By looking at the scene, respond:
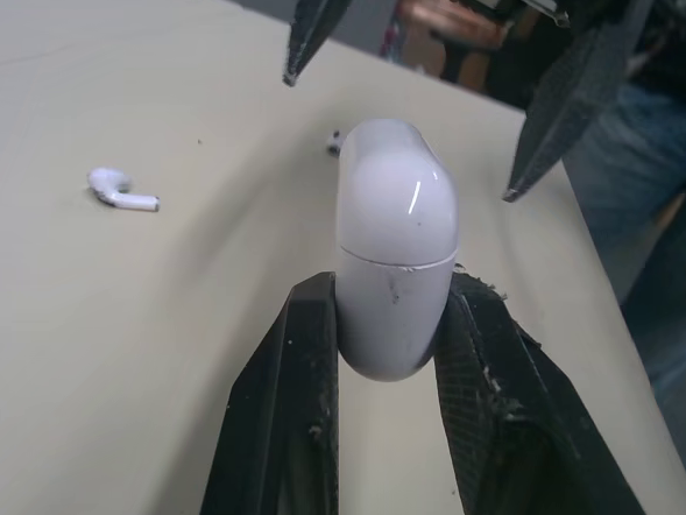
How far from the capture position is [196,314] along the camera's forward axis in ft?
0.536

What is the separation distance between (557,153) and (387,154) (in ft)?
0.190

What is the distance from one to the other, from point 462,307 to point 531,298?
0.180 metres

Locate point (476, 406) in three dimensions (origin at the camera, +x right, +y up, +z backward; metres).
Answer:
(0.019, -0.021, -0.065)

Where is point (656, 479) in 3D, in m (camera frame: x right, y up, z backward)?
(0.117, -0.083, -0.168)

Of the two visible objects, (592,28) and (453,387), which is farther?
(592,28)

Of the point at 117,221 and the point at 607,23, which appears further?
the point at 117,221

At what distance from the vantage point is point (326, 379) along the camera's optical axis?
0.210 feet

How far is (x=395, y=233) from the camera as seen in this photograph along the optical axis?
6.9cm

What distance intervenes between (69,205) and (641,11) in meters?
0.210

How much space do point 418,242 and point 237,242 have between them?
14.2cm

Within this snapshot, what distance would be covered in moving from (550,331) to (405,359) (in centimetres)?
16.7

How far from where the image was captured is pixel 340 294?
0.258 ft

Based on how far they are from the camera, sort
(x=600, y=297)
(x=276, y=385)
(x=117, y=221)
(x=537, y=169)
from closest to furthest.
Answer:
(x=276, y=385)
(x=537, y=169)
(x=117, y=221)
(x=600, y=297)

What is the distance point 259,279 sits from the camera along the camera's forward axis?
0.186 meters

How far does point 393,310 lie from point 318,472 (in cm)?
2.7

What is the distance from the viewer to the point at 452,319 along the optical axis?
2.92 inches

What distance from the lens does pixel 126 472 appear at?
0.118 meters

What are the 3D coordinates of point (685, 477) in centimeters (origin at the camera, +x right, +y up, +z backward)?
(13.4, -8.6, -17.5)

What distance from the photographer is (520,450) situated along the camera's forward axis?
0.060 metres

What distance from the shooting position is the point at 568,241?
0.981 feet

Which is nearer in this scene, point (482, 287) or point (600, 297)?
point (482, 287)

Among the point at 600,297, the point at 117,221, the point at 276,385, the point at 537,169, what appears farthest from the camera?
the point at 600,297
